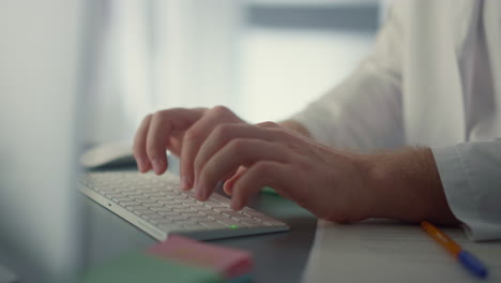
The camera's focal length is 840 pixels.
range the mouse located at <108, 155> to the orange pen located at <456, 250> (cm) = 62.0
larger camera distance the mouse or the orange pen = mouse
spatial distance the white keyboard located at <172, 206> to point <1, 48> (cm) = 23.2
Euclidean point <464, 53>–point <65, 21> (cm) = 63.8
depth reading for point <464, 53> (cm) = 117.9
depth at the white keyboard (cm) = 85.6
